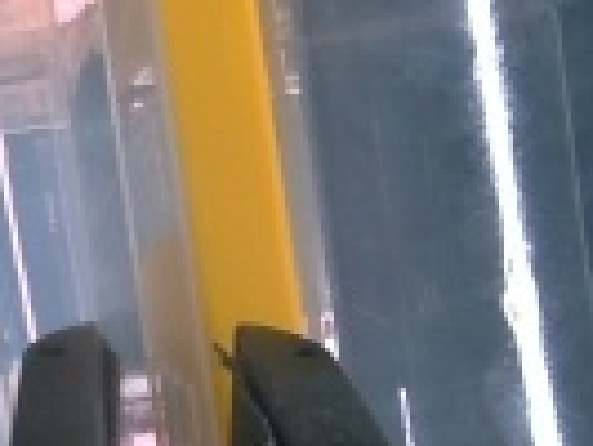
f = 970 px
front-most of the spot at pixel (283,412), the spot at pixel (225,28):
the spot at pixel (283,412)
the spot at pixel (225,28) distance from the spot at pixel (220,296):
3cm
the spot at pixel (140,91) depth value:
10cm
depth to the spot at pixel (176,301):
10cm
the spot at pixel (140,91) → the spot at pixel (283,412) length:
4cm
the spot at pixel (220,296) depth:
10cm
